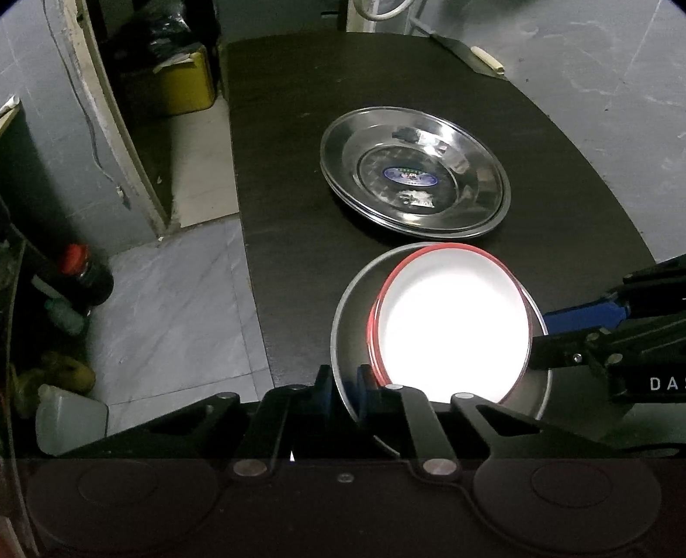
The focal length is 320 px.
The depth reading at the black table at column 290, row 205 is 26 cm.
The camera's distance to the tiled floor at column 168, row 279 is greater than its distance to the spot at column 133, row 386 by 19 cm.
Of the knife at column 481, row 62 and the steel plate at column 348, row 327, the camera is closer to the steel plate.
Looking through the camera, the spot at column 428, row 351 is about 15 cm away.
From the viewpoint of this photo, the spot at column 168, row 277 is 103 cm away.
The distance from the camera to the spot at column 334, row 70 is 39 cm.
